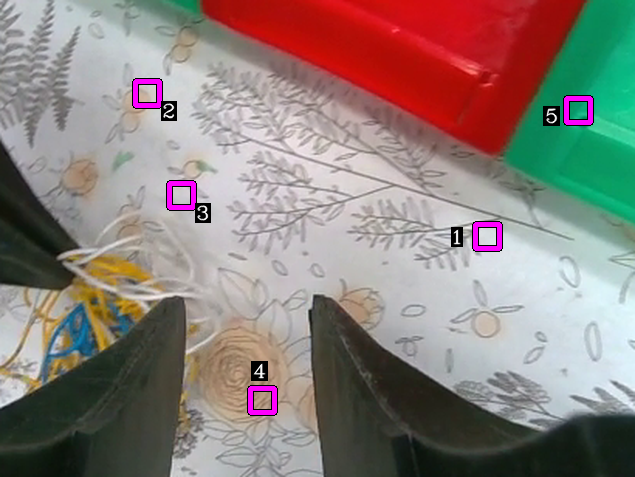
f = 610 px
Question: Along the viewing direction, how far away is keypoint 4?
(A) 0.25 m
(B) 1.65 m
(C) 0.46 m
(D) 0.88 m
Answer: A

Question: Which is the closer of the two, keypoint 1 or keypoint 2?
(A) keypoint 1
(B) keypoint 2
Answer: A

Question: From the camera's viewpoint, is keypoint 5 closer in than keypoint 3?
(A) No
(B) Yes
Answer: B

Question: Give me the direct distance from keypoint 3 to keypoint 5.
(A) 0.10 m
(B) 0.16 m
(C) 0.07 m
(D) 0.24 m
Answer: B

